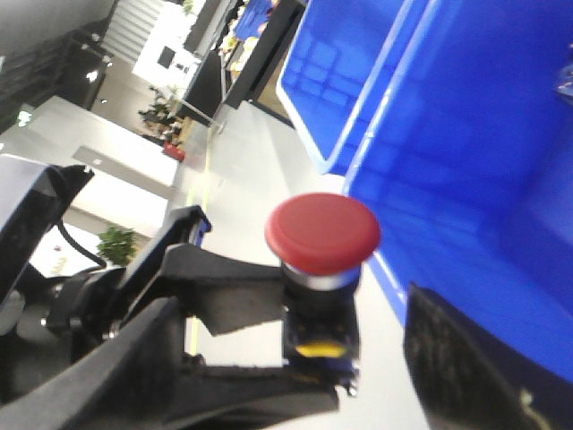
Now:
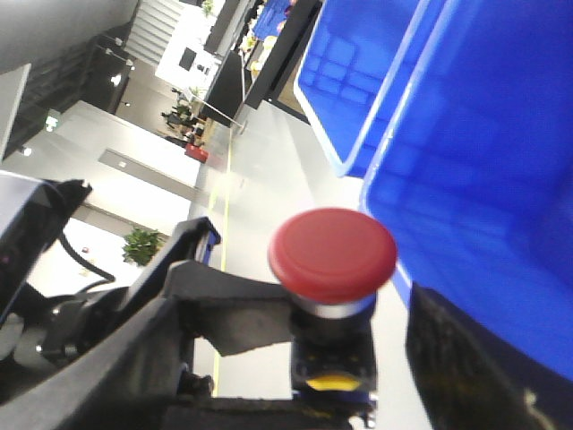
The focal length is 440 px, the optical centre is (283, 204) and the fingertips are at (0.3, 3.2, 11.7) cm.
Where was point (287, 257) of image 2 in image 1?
[283, 234]
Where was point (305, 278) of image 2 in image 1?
[299, 251]
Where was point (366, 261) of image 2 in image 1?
[353, 236]
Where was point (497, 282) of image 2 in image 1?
[469, 273]
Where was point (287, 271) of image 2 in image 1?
[283, 246]
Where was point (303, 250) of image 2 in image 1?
[296, 227]
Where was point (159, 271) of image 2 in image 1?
[156, 253]
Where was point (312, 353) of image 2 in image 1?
[303, 324]
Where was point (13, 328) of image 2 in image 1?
[15, 305]
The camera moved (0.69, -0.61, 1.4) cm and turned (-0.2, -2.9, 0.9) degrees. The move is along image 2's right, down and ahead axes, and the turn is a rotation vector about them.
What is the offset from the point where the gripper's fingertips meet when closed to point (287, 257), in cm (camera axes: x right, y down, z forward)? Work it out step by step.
Same point in image 1: (283, 234)
Lens distortion: small
With the camera's turn undone = (283, 234) rotated by (0.2, 2.9, -0.9) degrees = (306, 232)
Disparity in y = 232 - 257 = -25 px
Pixels from centre = 232 - 204 = 28 px
Depth = (focal length * move down - pixels from centre * move ahead) / disparity = (440 * (-0.61) - 28 * 1.4) / (-25) = (-268.4 - 39.2) / (-25) = -307.6 / (-25) = 12.3 cm
Right of the camera = (x - centre x) * depth / focal length = (287 - 283) * 12.3 / 440 = 0.1 cm
Down from the camera = (y - centre y) * depth / focal length = (257 - 204) * 12.3 / 440 = 1.5 cm
From the fingertips = (right, down, depth) - fingertips = (0.1, 1.5, 12.3) - (0.3, 3.2, 11.7) = (-0.2, -1.7, 0.6) cm
Between the fingers? maybe
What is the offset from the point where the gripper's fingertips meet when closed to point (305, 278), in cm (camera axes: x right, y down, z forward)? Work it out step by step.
Same point in image 1: (299, 251)
Lens distortion: small
With the camera's turn undone = (299, 251) rotated by (0.2, 2.9, -0.9) degrees = (322, 249)
Disparity in y = 249 - 278 = -29 px
Pixels from centre = 249 - 204 = 45 px
Depth = (focal length * move down - pixels from centre * move ahead) / disparity = (440 * (-0.61) - 45 * 1.4) / (-29) = (-268.4 - 63) / (-29) = -331.4 / (-29) = 11.4 cm
Right of the camera = (x - centre x) * depth / focal length = (305 - 283) * 11.4 / 440 = 0.6 cm
Down from the camera = (y - centre y) * depth / focal length = (278 - 204) * 11.4 / 440 = 1.9 cm
From the fingertips = (right, down, depth) - fingertips = (0.6, 1.9, 11.4) - (0.3, 3.2, 11.7) = (0.3, -1.3, -0.3) cm
Between the fingers? maybe
